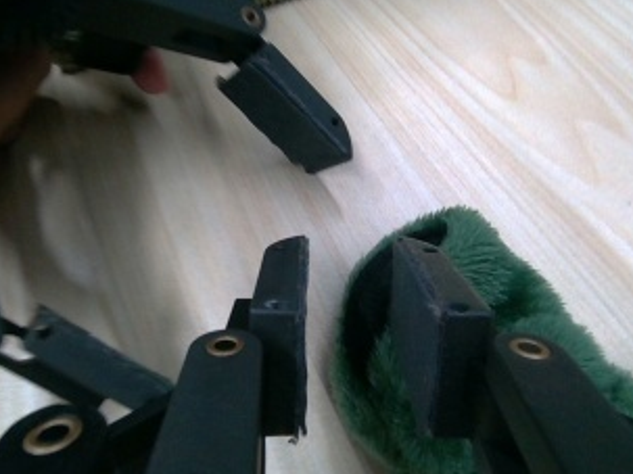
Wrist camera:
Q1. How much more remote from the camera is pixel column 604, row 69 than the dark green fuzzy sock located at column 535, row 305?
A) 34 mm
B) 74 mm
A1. B) 74 mm

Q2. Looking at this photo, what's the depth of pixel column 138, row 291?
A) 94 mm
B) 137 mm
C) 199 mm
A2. B) 137 mm

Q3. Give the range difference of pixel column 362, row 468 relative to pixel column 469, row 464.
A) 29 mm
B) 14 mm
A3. A) 29 mm

